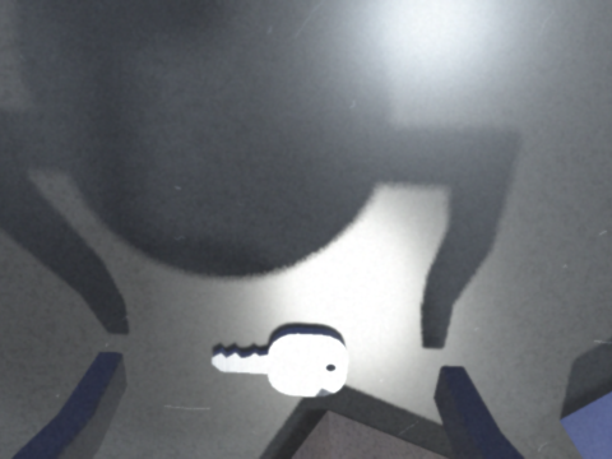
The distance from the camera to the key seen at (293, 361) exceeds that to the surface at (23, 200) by 0.023m.
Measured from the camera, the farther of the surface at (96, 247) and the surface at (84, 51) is the surface at (96, 247).
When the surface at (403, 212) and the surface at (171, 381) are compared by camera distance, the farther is the surface at (171, 381).
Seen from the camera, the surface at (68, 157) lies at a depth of 0.129m.
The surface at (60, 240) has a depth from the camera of 0.141m.
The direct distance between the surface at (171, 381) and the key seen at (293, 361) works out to 0.046m.
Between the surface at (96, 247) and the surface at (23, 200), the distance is 0.025m.
